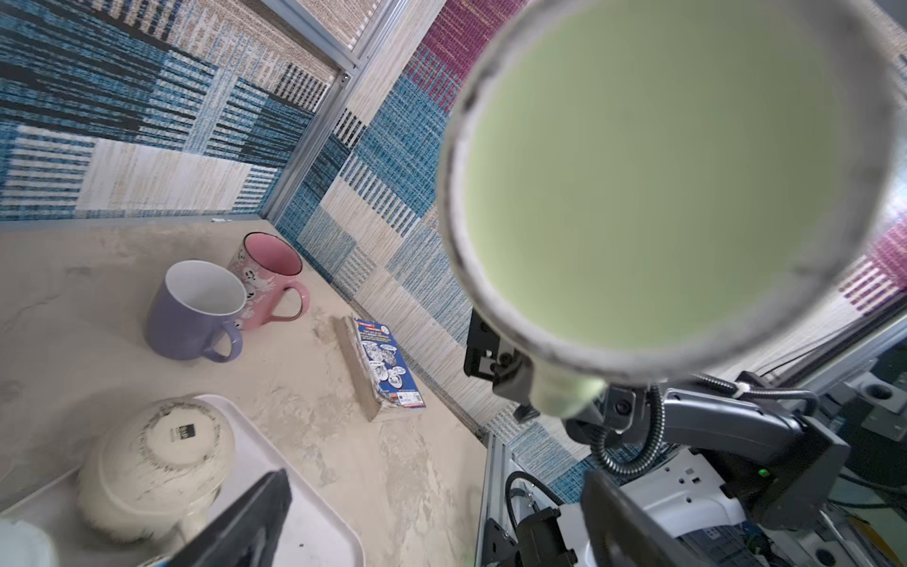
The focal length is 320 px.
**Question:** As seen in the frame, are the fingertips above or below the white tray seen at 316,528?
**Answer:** In the frame, the fingertips are above the white tray seen at 316,528.

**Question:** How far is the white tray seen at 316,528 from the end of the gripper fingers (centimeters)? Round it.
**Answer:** Something like 36 cm.

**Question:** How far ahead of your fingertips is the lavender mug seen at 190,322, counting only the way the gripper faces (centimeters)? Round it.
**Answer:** 23 cm ahead.

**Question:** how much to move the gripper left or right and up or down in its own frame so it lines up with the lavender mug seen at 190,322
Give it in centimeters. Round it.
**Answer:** You'd move 28 cm left and 12 cm down.

